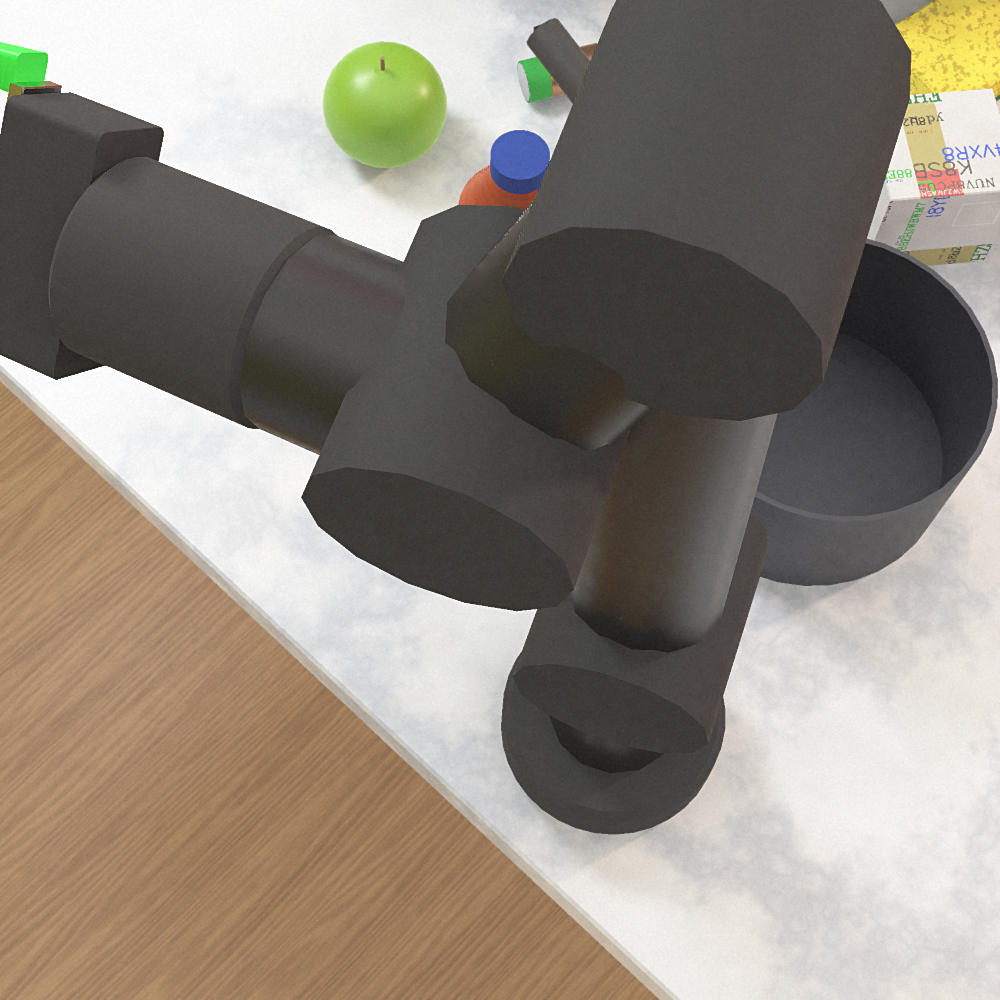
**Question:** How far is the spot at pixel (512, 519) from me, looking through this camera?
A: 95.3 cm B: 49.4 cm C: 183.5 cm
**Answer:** B

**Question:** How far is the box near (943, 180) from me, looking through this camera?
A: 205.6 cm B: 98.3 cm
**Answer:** B

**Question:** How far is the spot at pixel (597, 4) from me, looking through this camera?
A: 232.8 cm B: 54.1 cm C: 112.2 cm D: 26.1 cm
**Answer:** C

